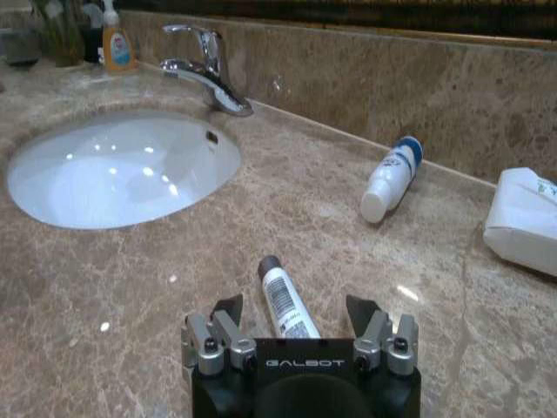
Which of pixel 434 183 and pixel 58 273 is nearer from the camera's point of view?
pixel 58 273

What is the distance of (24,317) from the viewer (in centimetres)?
21.6

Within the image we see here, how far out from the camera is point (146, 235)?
0.963ft

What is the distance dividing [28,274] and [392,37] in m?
0.48

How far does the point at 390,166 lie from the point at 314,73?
26.2cm

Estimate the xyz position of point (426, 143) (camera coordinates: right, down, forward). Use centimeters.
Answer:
(21.1, -7.8, 41.2)

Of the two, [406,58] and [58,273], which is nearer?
[58,273]

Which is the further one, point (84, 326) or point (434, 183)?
point (434, 183)

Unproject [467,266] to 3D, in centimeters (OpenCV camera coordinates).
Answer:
(17.4, 3.6, 26.2)

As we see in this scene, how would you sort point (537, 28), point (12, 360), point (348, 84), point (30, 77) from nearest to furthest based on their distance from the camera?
point (12, 360) < point (537, 28) < point (348, 84) < point (30, 77)

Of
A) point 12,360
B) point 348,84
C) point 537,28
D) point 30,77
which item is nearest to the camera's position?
point 12,360

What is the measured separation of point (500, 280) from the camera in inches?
9.78

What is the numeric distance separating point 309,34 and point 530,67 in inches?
12.64

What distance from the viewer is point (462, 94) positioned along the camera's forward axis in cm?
36.5

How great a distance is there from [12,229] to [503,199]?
1.630 feet

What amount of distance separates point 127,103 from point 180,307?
0.61m

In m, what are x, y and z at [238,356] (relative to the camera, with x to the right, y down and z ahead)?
(-0.018, 0.044, 0.117)

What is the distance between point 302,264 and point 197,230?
0.384ft

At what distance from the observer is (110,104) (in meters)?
0.67

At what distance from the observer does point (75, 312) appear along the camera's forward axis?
22.0cm

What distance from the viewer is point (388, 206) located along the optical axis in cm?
30.1

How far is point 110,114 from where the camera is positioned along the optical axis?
65.9 cm

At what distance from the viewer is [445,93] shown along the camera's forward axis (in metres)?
0.38
